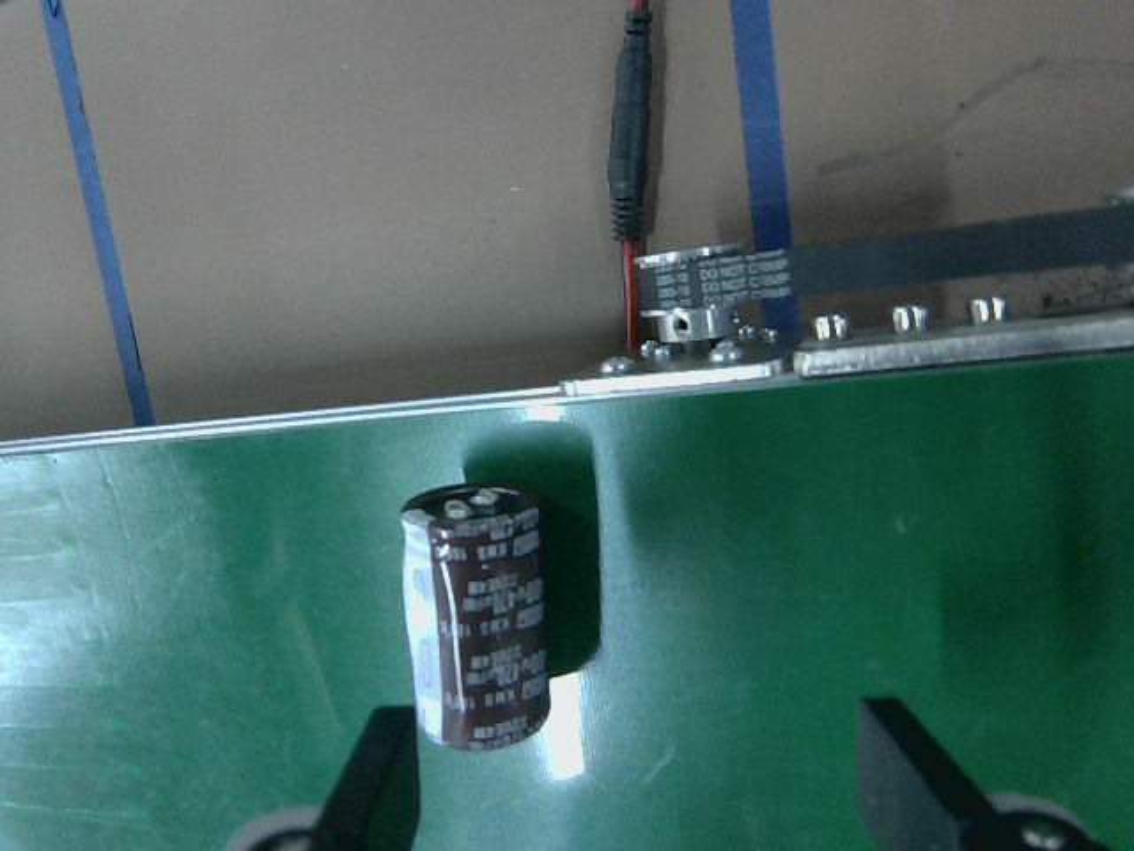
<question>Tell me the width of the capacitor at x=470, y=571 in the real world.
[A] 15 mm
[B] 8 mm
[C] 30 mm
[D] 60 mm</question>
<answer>[C] 30 mm</answer>
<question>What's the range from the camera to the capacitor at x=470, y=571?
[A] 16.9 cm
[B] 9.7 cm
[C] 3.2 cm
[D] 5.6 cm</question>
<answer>[A] 16.9 cm</answer>
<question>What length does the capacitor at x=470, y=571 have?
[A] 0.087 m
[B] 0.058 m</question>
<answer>[B] 0.058 m</answer>
